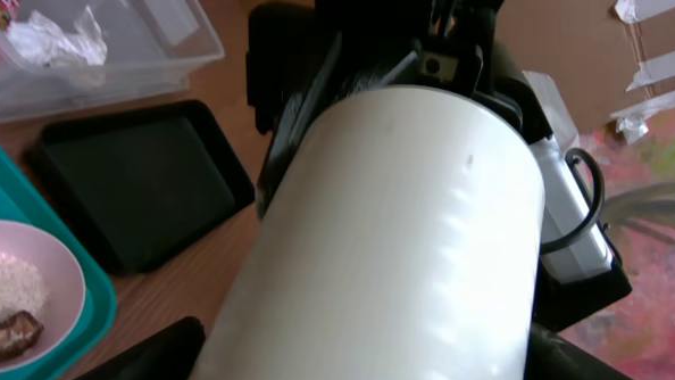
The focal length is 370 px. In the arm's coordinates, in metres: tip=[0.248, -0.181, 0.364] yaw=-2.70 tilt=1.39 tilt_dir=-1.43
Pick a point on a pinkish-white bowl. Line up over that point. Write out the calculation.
Pinkish-white bowl: pixel (25, 242)
Where the gripper would land: (357, 336)
Error right in the image ≈ -0.013 m
Error up in the image ≈ 0.164 m
Image right, in the arm's axes = (cos(yaw), sin(yaw)) = (cos(-2.70), sin(-2.70)) = (-0.904, -0.427)
Image up, in the arm's axes = (-sin(yaw), cos(yaw)) = (0.427, -0.904)
Move = error right × image right + error up × image up = -0.013 × (-0.904, -0.427) + 0.164 × (0.427, -0.904) = (0.082, -0.143) m
New position = tip + move = (0.248, -0.181) + (0.082, -0.143) = (0.330, -0.324) m
Distance to move = √(0.082² + (-0.143)²) = 0.165 m
Lined up before the move (within 0.02 m)? 0.165 ≥ 0.02, so no
